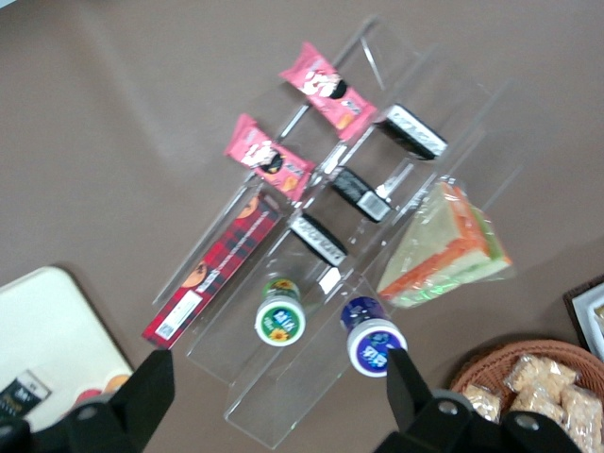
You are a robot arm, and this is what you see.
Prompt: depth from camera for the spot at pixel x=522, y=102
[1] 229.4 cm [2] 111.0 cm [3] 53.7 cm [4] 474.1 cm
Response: [3]

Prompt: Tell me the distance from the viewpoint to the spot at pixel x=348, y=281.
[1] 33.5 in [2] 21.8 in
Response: [2]

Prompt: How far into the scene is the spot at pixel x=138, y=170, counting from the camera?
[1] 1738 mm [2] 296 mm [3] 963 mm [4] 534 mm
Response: [4]

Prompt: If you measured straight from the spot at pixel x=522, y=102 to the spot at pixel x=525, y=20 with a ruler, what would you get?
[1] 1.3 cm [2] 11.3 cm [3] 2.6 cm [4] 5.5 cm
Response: [2]

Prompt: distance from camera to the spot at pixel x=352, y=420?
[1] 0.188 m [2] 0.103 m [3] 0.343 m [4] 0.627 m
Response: [4]

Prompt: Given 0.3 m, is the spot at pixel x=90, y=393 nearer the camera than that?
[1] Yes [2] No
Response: [2]

